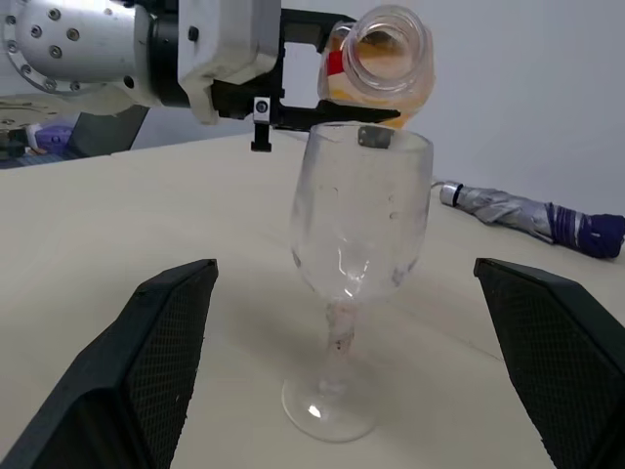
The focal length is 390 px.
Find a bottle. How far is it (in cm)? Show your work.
Pixel: (363, 80)
Endpoints: (329, 38), (433, 82)
Apparent size = sqrt((433 - 329)^2 + (82 - 38)^2) = 113 px
Physical size ≈ 5.8 cm
Depth = focal length * physical size / apparent size = 390 * 5.8 / 113 = 20.0 cm
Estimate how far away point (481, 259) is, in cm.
10.3
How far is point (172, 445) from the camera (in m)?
0.07
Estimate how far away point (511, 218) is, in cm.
52.4
